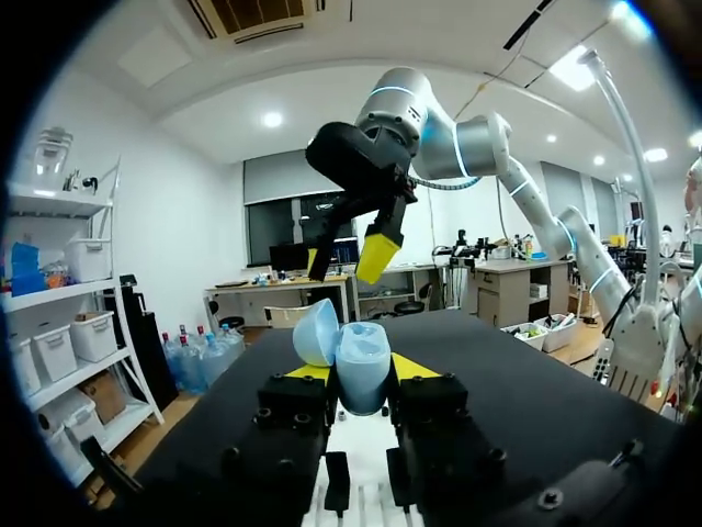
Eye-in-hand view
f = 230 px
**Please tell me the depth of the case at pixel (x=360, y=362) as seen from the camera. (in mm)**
96 millimeters

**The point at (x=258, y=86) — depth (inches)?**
52.4 inches

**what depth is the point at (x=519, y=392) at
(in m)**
0.258 meters

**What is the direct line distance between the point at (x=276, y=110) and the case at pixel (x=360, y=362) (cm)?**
246.8 centimeters

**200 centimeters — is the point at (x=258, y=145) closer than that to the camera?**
Nope

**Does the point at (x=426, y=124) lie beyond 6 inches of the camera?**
Yep

